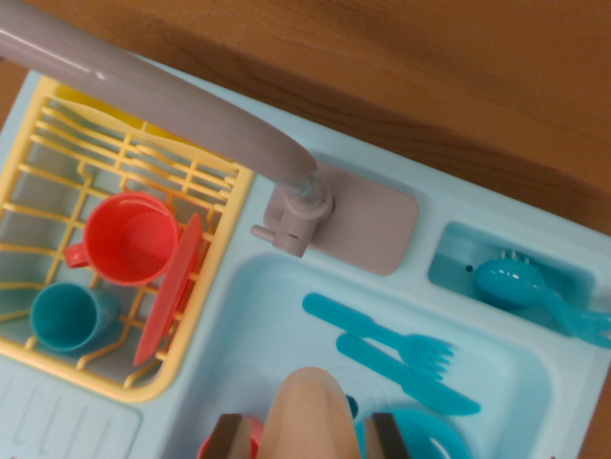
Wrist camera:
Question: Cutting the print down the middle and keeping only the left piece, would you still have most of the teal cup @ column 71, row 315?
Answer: Yes

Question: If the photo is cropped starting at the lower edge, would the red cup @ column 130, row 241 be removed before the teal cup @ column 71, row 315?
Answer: No

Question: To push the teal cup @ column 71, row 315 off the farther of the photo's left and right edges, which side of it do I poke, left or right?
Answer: Left

